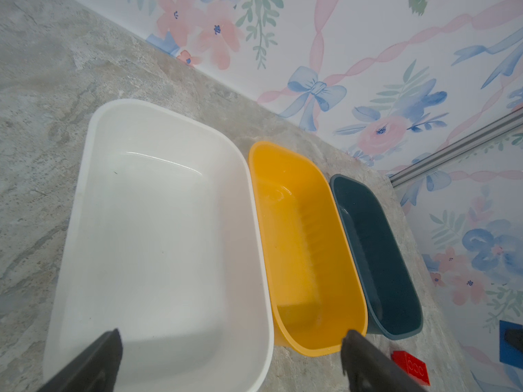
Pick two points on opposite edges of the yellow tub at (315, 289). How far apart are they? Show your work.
Real size ≈ 24.5 cm
Edge pixels: (295, 153), (325, 354)
Apparent size = √((325 - 295)² + (354 - 153)²) = 203 px
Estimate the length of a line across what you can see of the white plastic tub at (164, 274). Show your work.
Real size ≈ 16.2 cm
Edge pixels: (65, 244), (266, 282)
Apparent size = √((266 - 65)² + (282 - 244)²) = 205 px
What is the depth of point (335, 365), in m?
0.32
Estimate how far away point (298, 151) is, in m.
0.49
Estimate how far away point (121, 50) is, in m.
0.33
